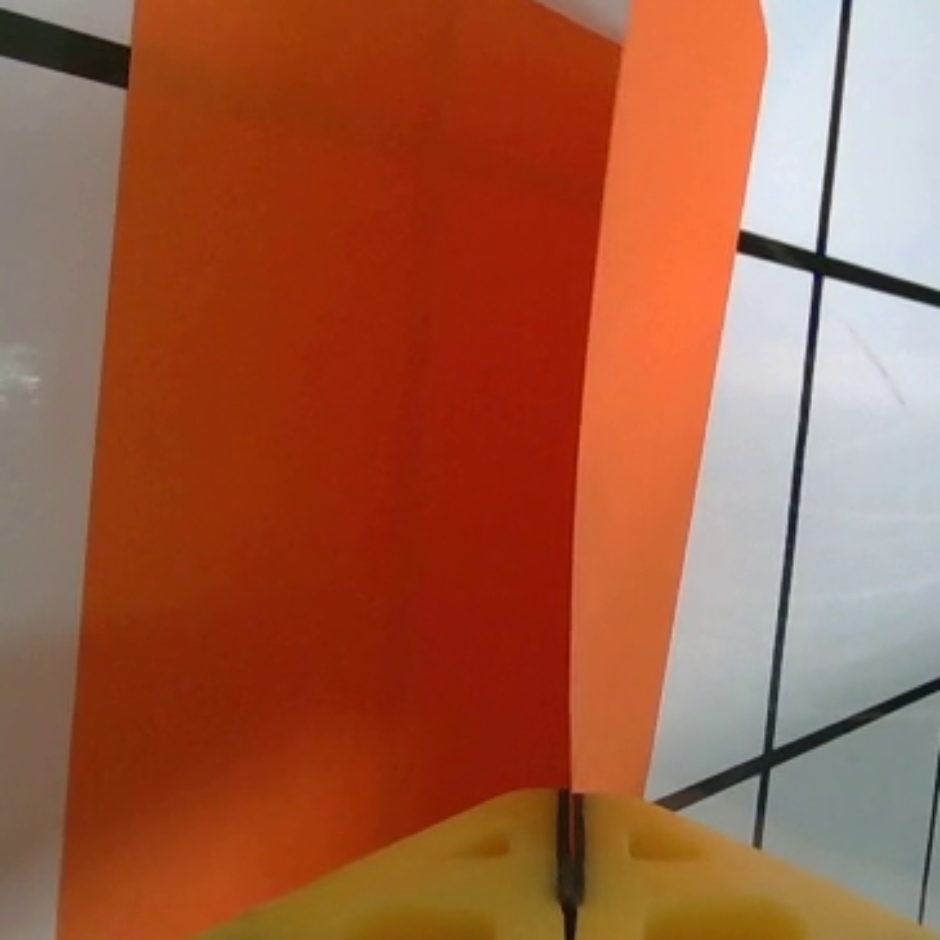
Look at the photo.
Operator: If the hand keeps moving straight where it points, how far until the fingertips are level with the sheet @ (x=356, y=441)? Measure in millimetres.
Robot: 41
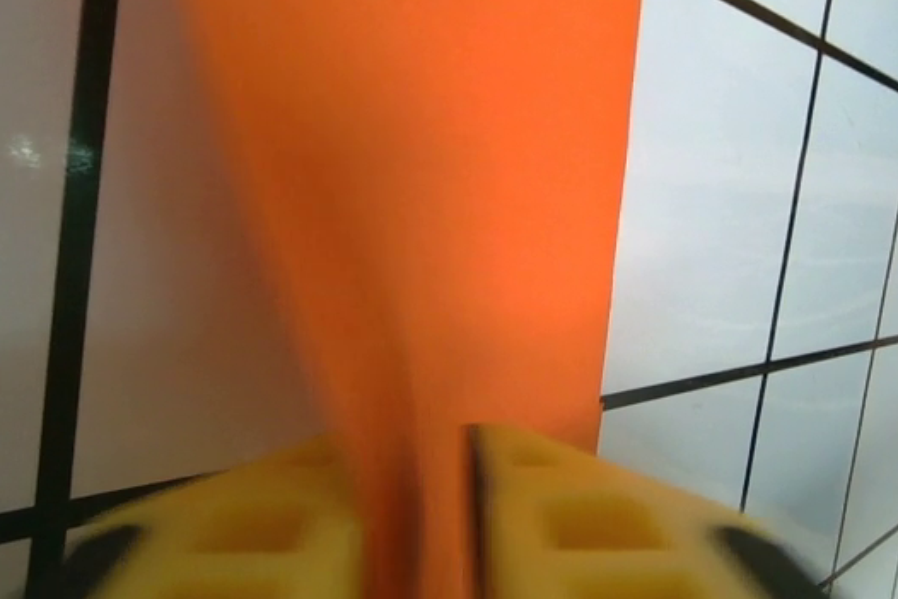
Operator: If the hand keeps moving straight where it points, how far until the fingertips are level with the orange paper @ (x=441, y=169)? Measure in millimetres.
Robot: 32
